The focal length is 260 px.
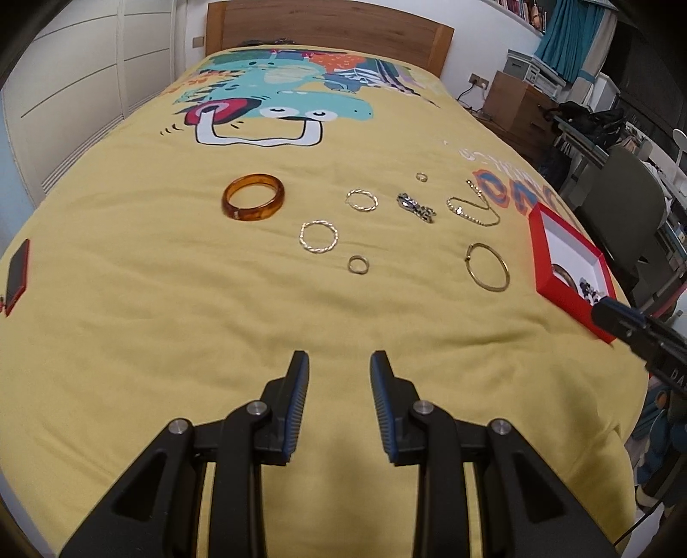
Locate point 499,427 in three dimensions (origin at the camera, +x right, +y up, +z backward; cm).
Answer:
(5.0, -4.4, -6.4)

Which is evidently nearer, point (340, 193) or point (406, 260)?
point (406, 260)

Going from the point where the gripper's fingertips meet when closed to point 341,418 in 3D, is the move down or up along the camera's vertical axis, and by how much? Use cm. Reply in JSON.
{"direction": "down", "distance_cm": 6.0}

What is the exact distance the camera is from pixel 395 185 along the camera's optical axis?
34.0 centimetres

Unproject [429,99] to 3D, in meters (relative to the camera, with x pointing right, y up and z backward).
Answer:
(0.374, 0.793, -0.849)

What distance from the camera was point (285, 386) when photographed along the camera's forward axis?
92 mm

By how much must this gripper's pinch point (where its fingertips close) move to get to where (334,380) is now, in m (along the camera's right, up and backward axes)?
(-0.004, -0.035, -0.062)

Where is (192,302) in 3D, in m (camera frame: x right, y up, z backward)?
(-0.131, -0.012, -0.207)

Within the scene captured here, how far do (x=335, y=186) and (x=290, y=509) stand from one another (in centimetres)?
33.8

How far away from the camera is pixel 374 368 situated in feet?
0.36

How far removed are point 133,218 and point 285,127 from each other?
0.30 metres

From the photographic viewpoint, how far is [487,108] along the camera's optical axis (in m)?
1.40

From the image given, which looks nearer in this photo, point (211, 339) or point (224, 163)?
point (211, 339)

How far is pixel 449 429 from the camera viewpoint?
0.07 metres

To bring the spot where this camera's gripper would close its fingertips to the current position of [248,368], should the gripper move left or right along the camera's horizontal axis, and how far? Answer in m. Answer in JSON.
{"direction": "left", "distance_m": 0.070}

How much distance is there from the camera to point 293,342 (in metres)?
0.20

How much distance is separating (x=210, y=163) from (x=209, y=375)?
304mm

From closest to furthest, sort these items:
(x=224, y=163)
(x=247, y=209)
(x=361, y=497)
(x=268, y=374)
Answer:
(x=361, y=497) → (x=268, y=374) → (x=247, y=209) → (x=224, y=163)

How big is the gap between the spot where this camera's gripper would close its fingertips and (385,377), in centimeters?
3.8

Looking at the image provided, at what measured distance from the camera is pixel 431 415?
7.3cm

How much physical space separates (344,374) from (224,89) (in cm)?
83.5

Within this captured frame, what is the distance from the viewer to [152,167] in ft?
1.03

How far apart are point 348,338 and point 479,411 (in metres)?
0.13

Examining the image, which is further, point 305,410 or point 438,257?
point 438,257

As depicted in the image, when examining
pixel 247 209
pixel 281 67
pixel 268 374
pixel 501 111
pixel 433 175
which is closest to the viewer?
pixel 268 374

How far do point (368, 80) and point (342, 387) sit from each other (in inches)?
46.04

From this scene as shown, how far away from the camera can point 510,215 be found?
0.37 meters
